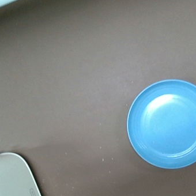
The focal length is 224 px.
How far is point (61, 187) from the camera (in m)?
0.546
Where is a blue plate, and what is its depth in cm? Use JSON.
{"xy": [172, 124], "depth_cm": 50.9}
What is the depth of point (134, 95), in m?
0.517
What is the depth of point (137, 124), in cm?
51.0
